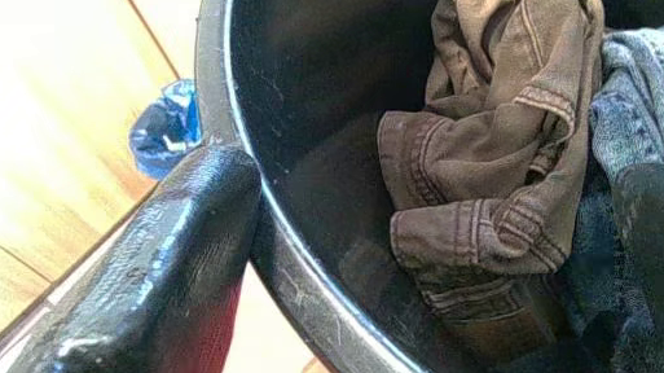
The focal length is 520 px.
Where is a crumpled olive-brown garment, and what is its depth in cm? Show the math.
Position in the image: (489, 131)
Edge pixels: (381, 119), (587, 160)
Size in the image = sqrt((587 - 381)^2 + (160 - 119)^2) = 210 px
True size ≈ 9.4 cm
Distance from the camera = focal length * true size / size in the image = 520 * 9.4 / 210 = 23.3 cm
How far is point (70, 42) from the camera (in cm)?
94.0
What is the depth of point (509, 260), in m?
0.202
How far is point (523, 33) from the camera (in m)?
0.238
